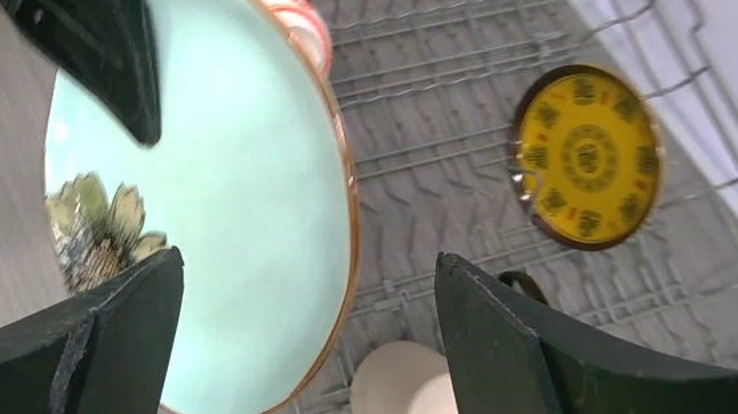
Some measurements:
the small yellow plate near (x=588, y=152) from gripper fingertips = 35.6cm
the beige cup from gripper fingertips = 19.5cm
